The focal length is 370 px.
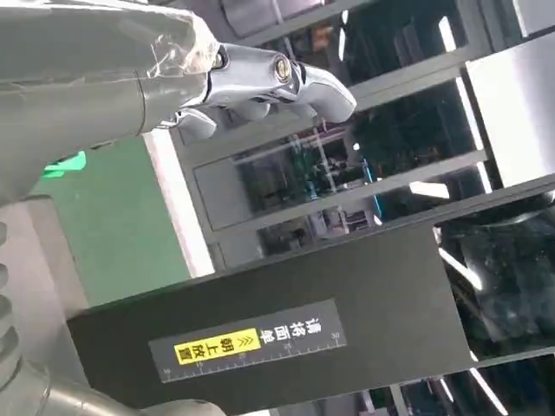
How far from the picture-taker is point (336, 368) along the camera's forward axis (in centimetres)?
36.1

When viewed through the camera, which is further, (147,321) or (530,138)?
(530,138)

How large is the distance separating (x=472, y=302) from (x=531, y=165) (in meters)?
2.119

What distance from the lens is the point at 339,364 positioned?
1.181ft

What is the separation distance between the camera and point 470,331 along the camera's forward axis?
1.106 feet

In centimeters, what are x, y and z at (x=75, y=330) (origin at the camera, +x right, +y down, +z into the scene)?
(-23.2, 14.1, 41.2)

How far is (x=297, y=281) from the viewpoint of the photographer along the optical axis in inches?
14.13

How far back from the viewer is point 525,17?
197.8 centimetres

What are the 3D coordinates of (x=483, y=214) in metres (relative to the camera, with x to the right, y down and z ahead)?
(0.178, 0.006, 0.328)

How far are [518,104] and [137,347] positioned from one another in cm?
229.5

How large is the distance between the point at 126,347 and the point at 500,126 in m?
2.255

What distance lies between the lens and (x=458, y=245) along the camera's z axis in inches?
13.08

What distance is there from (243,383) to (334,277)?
148 mm

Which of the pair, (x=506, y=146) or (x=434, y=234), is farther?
(x=506, y=146)

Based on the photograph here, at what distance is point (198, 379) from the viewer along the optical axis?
38.7cm

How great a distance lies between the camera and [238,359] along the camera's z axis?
37.7 cm

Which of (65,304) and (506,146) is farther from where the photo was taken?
(506,146)

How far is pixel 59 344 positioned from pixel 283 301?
0.839ft

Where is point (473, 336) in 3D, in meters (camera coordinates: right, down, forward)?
(0.174, 0.115, 0.337)

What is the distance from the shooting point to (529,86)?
201.2 centimetres

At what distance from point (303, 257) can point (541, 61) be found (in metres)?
2.266
